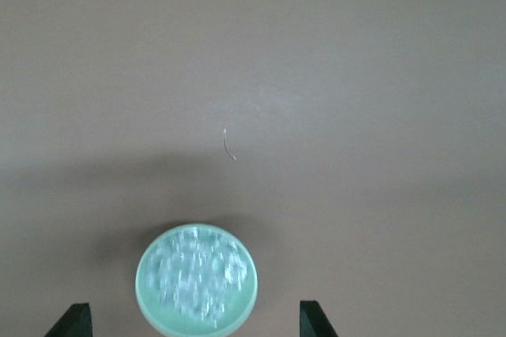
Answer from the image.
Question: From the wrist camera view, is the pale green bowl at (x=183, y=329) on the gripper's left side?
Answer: Yep

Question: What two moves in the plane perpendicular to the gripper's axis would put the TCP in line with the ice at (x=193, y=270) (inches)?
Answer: Left by 0.6 in, then down by 2.7 in

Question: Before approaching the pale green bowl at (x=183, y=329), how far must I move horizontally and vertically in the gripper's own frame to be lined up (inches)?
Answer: Left by 1.1 in, then down by 5.4 in

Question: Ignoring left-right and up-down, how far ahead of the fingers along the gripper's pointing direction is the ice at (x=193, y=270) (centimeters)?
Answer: ~22.8 cm

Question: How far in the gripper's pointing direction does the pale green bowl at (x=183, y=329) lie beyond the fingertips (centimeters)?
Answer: ~22.3 cm

